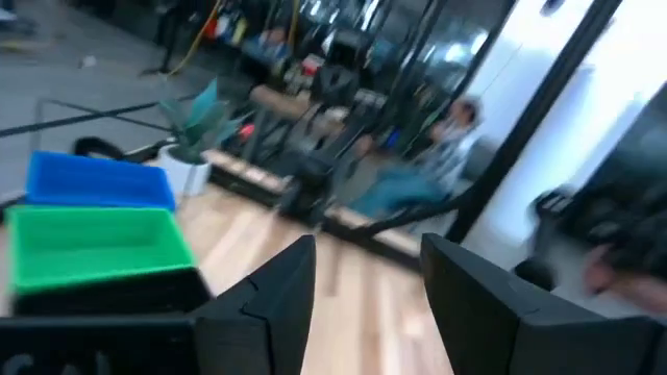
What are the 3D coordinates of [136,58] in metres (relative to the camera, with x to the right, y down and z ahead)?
(-2.523, -1.667, 4.203)

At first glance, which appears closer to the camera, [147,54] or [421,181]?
[421,181]

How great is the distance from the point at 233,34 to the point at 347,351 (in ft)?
13.638

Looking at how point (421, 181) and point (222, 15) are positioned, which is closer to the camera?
point (421, 181)

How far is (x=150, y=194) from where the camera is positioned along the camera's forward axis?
508mm

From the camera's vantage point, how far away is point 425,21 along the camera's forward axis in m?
3.795

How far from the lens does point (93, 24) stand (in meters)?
4.538

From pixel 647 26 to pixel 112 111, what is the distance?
483.3 cm

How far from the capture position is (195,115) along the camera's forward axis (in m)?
0.646

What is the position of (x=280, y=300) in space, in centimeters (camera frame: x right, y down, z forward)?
(-1.1, 2.1, 6.5)

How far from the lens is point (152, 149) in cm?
78.0

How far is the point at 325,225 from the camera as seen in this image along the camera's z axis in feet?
2.746

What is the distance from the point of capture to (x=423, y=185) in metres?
2.384

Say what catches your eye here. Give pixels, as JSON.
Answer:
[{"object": "seated person", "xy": [443, 156]}]

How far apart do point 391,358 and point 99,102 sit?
334.5 cm

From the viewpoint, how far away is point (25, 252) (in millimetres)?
369

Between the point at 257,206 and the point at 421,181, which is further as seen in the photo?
the point at 421,181

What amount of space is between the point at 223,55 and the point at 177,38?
667 millimetres
